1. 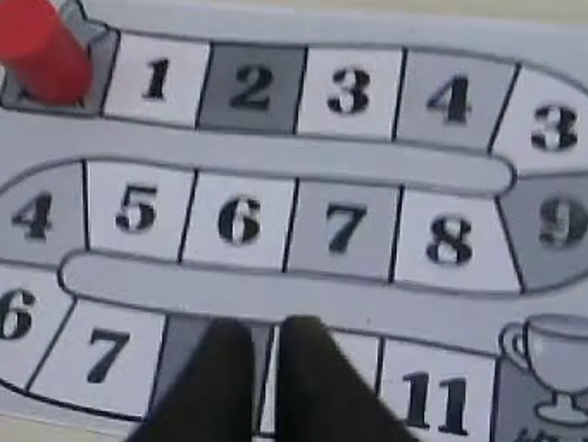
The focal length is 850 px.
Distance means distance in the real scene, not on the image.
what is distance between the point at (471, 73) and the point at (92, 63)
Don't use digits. Eighteen centimetres.
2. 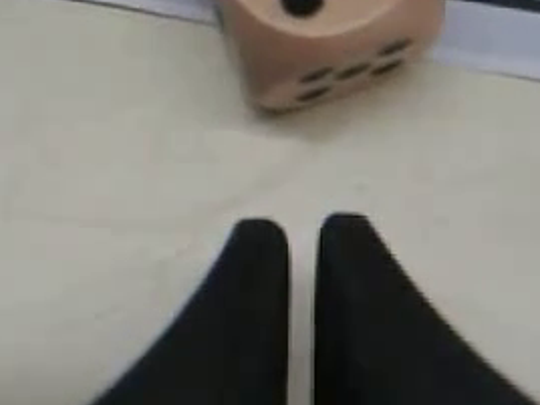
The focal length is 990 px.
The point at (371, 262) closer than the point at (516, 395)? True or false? False.
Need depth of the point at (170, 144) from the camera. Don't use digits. Fifteen centimetres.
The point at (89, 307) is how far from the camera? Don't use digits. Fifteen centimetres.
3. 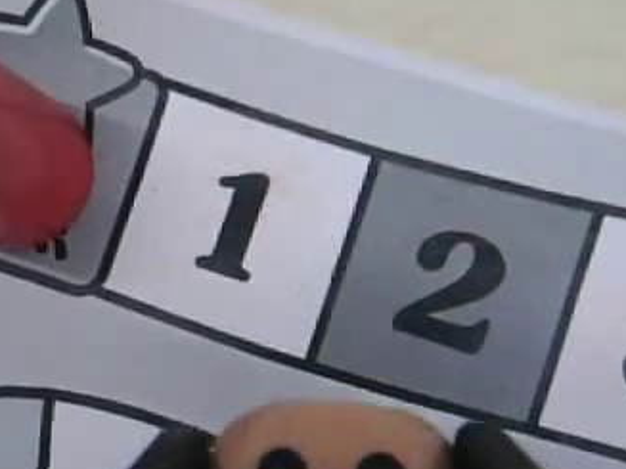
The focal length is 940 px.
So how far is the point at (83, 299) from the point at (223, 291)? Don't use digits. Three centimetres.
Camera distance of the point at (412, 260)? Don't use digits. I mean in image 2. Fifteen centimetres.
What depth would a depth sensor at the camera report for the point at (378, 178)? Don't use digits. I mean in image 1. Thirty-eight centimetres.
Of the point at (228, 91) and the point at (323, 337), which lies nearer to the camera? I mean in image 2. The point at (323, 337).
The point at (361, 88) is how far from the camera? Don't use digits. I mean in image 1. Thirty-nine centimetres.
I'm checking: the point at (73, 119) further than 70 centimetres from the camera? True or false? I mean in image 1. False.
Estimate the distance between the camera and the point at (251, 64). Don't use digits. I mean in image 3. Twenty centimetres.
